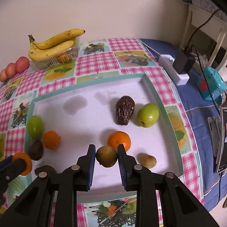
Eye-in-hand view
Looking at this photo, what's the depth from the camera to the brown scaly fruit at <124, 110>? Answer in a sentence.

From where the picture was taken, the brown scaly fruit at <124, 110> is about 190 mm away.

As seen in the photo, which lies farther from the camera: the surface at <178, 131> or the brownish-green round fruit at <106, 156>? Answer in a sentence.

In terms of distance to the camera, between the surface at <178, 131> and the brownish-green round fruit at <106, 156> the larger belongs to the surface at <178, 131>.

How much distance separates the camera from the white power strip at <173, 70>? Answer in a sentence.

The white power strip at <173, 70> sits 255 mm from the camera.

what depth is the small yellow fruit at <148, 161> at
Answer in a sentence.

The estimated depth of the small yellow fruit at <148, 161> from the camera is 156 mm.

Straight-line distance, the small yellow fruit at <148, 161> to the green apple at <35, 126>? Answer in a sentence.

From the small yellow fruit at <148, 161> to the green apple at <35, 126> it is 223 mm.

